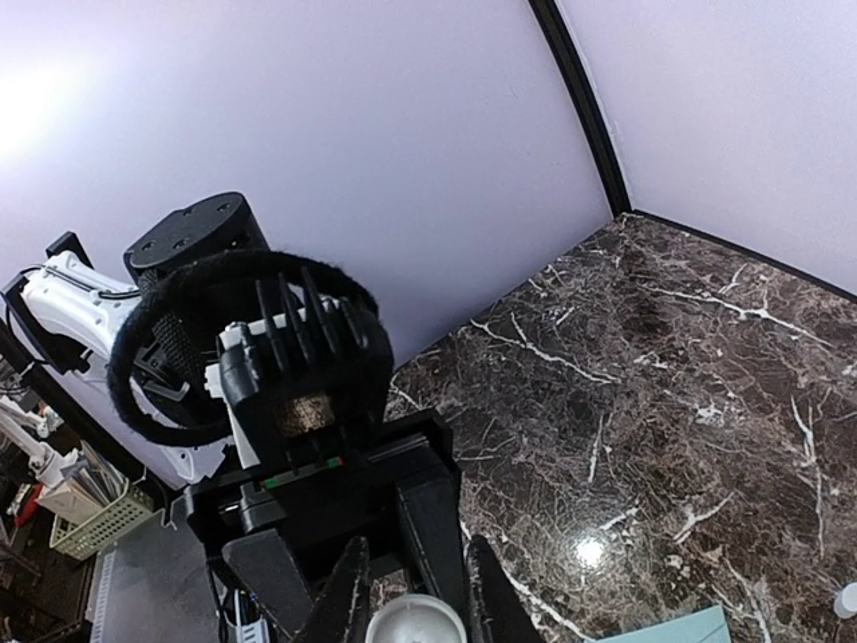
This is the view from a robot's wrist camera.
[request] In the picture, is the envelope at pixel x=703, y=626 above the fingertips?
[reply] no
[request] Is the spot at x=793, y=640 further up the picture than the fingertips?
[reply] no
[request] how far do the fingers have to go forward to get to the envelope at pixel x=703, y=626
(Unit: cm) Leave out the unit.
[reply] 6.6
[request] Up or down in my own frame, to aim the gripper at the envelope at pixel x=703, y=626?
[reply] down
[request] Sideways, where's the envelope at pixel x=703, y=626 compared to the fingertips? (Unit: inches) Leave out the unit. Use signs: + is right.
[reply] 8.7
